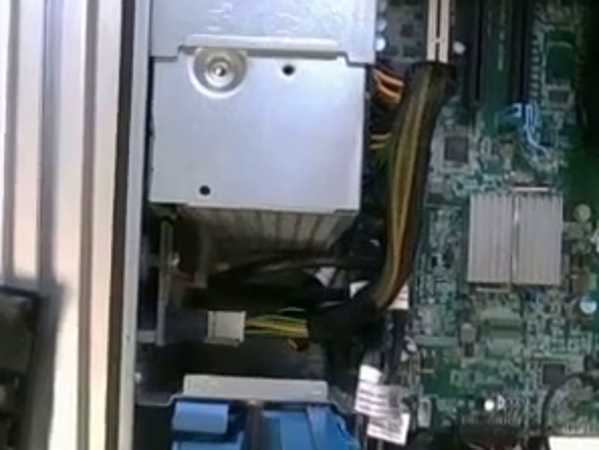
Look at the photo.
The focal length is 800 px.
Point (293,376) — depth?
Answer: The depth is 312 millimetres.
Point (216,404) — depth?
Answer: The depth is 240 millimetres.
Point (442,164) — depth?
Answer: The depth is 391 millimetres.
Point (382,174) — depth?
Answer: The depth is 372 millimetres.
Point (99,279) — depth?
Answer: The depth is 401 millimetres.
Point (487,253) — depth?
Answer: The depth is 376 millimetres.
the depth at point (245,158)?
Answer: Looks like 239 millimetres.
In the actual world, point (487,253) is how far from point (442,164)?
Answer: I get 48 millimetres.
